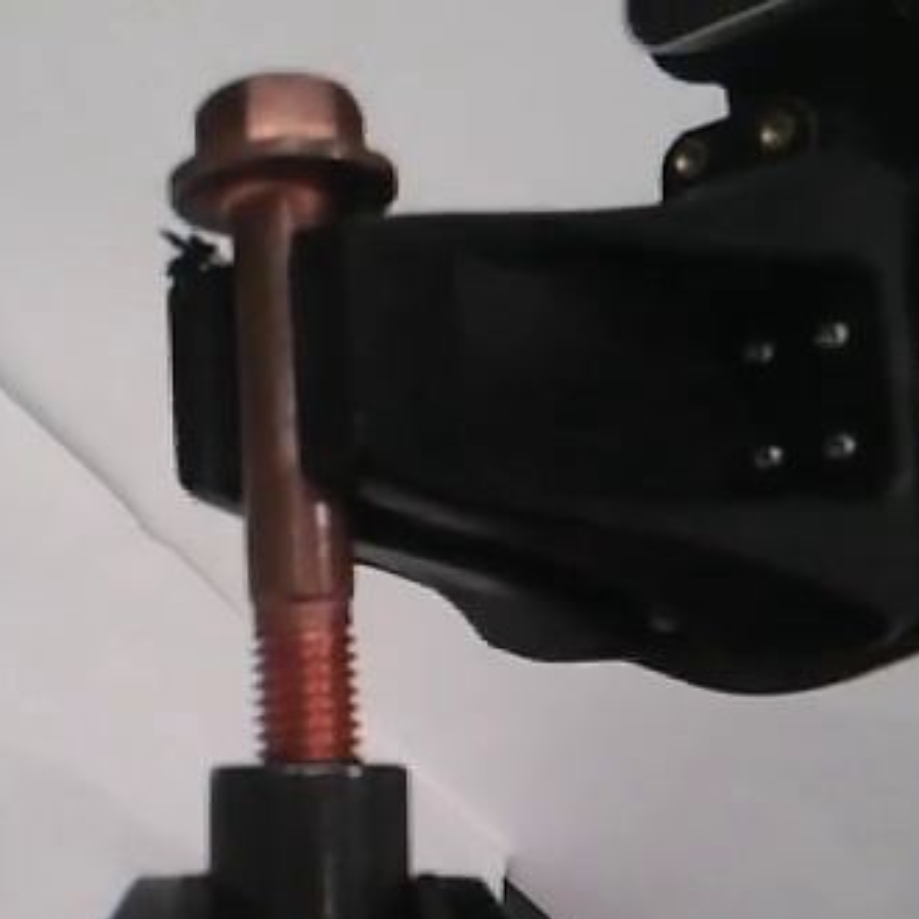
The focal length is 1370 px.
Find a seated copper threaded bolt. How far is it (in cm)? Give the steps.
Position in the image: (282, 165)
Endpoints: (282, 73), (282, 761)
Apparent size = 761 - 73 = 688 px
Real size ≈ 5.7 cm
Distance from the camera = focal length * real size / apparent size = 1370 * 5.7 / 688 = 11.4 cm
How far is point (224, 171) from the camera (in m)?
0.114
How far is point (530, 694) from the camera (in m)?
0.730
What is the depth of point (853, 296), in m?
0.137
